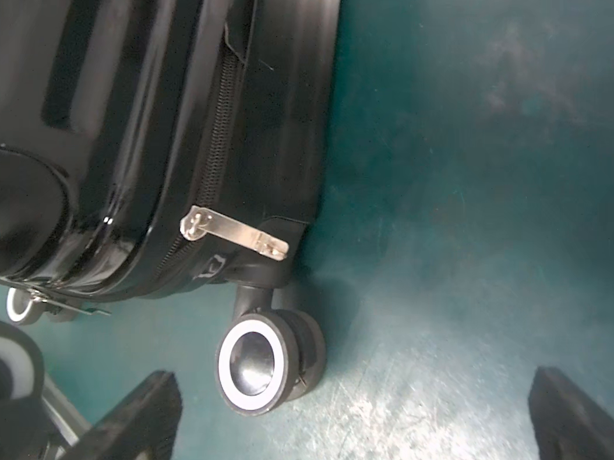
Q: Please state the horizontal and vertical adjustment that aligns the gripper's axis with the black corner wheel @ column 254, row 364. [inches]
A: Left: 2.1 inches / down: 4.2 inches.
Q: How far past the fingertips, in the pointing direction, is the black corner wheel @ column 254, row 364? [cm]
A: 9.7 centimeters.
